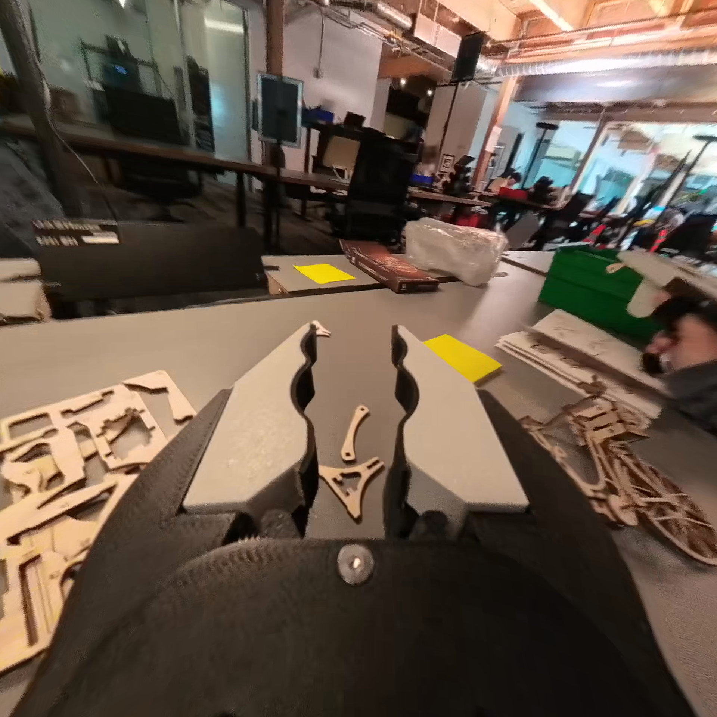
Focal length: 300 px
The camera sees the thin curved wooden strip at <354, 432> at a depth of 8.7 inches.
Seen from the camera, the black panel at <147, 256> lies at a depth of 15.3 inches.
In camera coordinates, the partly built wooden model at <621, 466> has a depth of 8.5 inches.
